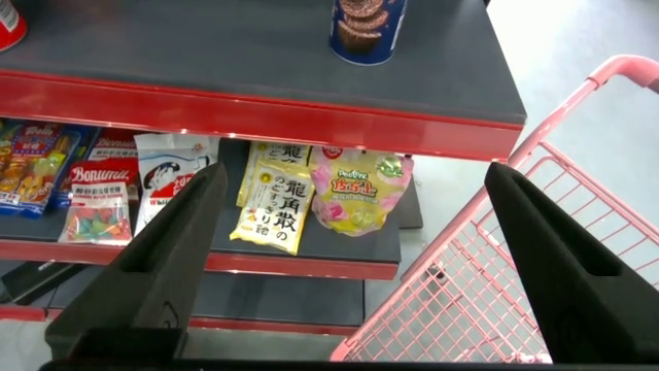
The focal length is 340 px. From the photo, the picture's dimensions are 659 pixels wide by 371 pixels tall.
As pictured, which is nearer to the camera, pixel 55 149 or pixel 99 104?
pixel 99 104

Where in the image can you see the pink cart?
[515, 278]

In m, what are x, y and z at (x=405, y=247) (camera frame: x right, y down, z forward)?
(0.286, 0.227, 1.258)

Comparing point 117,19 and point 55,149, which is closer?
point 117,19

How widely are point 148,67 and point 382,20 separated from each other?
0.20 meters

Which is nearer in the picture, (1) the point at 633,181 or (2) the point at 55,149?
(2) the point at 55,149

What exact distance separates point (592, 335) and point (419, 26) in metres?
0.35

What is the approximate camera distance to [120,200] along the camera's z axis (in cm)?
63.7

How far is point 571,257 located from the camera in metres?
0.08

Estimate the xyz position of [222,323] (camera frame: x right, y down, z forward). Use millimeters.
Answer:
(-299, 388, 964)

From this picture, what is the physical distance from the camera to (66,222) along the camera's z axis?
63.3 centimetres

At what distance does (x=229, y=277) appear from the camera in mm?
1003

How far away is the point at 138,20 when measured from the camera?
32.1 cm

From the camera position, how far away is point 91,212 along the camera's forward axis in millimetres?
632

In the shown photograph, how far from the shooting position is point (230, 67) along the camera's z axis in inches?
11.60

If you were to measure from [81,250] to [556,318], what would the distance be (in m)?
0.76

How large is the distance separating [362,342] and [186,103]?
88.9 centimetres

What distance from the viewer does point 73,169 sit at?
656 millimetres
